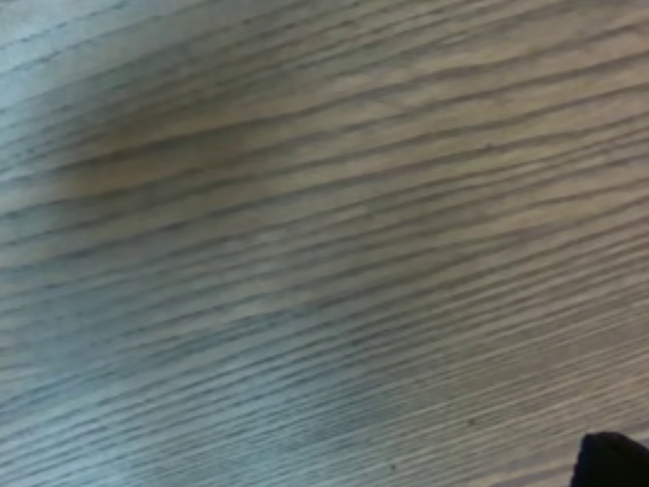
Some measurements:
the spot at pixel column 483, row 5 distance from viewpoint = 24.2 cm.
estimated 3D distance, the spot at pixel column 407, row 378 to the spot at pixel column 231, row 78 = 12.6 cm.
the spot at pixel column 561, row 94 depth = 25.8 cm.
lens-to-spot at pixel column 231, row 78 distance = 22.8 cm.
